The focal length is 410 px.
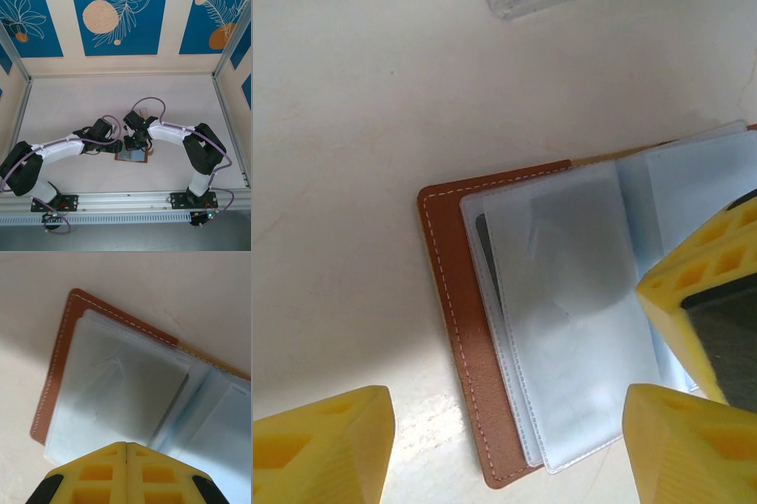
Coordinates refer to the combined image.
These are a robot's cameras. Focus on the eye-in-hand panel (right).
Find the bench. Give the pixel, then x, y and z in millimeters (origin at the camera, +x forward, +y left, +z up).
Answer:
(301, 156), at (122, 61, 28)

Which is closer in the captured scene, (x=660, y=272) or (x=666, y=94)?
(x=660, y=272)

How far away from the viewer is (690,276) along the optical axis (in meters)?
0.111

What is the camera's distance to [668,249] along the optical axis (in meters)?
0.166

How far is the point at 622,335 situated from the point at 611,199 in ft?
0.170

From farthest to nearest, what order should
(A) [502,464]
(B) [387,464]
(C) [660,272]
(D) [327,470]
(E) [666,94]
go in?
(E) [666,94] → (A) [502,464] → (C) [660,272] → (B) [387,464] → (D) [327,470]

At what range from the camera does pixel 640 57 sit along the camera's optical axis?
0.542ft

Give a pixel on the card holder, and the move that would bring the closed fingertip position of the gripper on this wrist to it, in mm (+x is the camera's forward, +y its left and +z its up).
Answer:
(564, 315), offset (57, -21, 12)

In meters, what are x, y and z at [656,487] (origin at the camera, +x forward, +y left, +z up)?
(0.076, -0.028, -0.043)

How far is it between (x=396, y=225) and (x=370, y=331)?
1.38 inches

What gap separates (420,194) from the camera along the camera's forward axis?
0.134 meters

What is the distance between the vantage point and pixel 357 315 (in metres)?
0.129

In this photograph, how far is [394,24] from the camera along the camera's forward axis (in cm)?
13.0

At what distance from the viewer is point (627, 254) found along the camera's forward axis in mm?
160

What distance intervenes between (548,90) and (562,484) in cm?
14.7

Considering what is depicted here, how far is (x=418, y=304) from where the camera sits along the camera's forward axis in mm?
136

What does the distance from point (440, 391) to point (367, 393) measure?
58mm

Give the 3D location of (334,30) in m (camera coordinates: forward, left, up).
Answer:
(0.123, 0.052, 0.067)

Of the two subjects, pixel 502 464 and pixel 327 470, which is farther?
pixel 502 464
